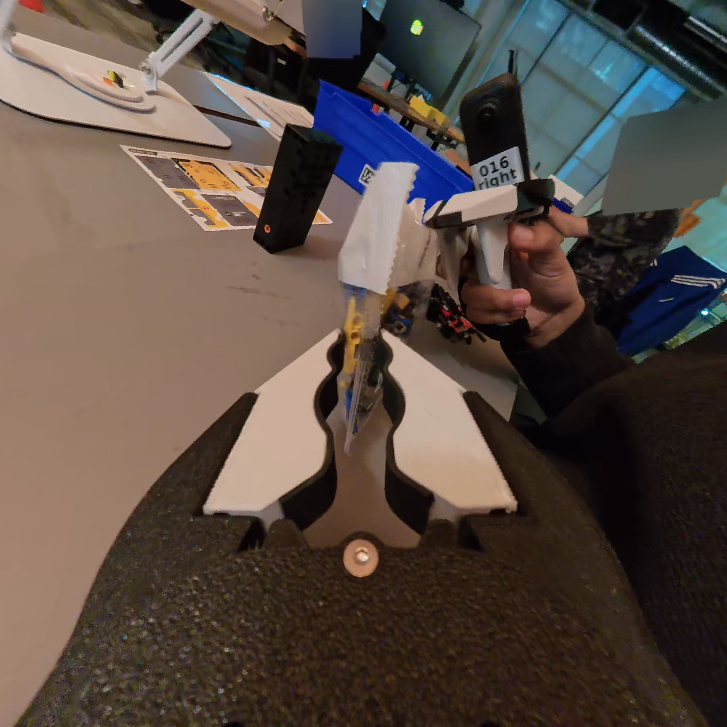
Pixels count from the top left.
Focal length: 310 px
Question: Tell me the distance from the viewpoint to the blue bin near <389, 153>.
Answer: 498 mm

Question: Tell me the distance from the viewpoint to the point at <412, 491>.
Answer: 69 mm

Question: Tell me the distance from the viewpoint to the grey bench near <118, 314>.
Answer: 184 mm

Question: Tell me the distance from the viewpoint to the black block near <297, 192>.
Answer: 267 mm

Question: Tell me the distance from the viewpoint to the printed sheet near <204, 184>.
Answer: 321 mm

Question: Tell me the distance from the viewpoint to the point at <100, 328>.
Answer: 174 mm

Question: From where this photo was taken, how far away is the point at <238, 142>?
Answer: 435 mm

